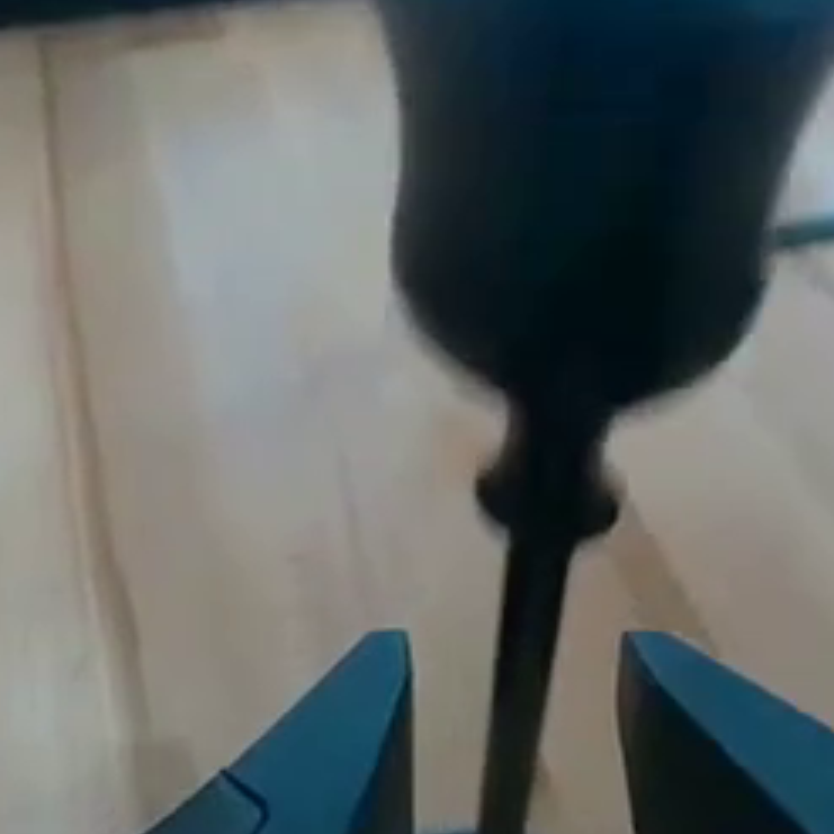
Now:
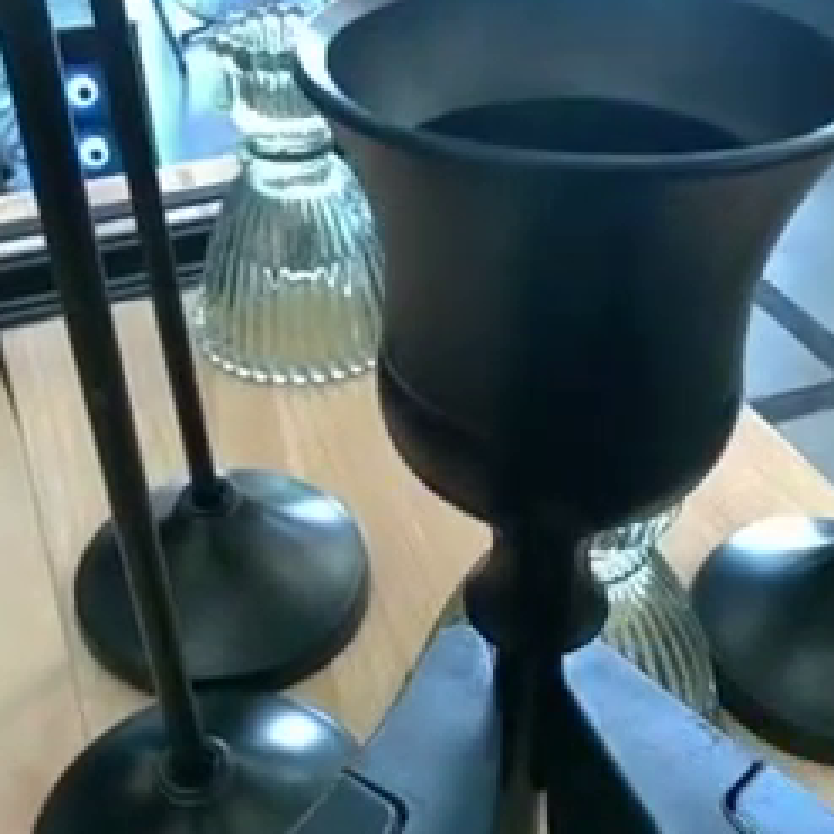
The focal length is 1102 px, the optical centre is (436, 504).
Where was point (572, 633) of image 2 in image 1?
on the gripper
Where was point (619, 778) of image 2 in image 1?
on the gripper
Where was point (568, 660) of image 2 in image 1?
on the gripper
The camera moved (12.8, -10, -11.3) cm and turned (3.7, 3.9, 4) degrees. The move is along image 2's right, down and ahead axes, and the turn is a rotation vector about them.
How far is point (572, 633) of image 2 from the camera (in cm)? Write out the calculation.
Match in image 1: it moves with the camera, so can't triangulate
Estimated depth ≈ 9.7 cm
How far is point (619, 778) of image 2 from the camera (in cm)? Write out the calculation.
Match in image 1: it moves with the camera, so can't triangulate
Estimated depth ≈ 7.5 cm
